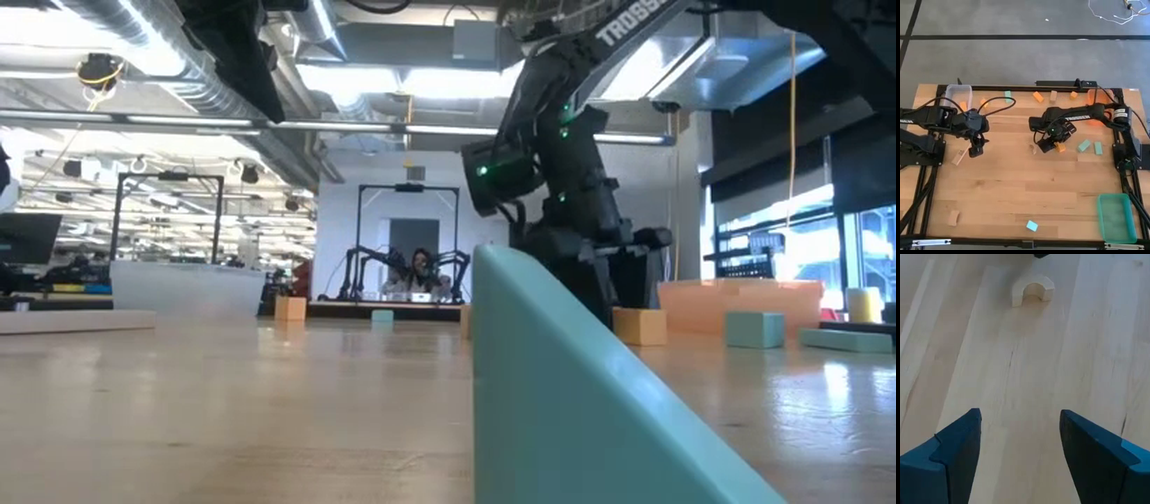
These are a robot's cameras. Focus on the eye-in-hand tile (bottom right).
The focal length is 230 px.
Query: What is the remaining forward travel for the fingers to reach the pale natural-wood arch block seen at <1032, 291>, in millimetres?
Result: The axial distance from the jaws to the pale natural-wood arch block seen at <1032, 291> is 260 mm.
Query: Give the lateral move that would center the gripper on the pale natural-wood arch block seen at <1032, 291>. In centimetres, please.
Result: Seen from the wrist camera, the pale natural-wood arch block seen at <1032, 291> is offset from the fingertips by 3.7 cm right.
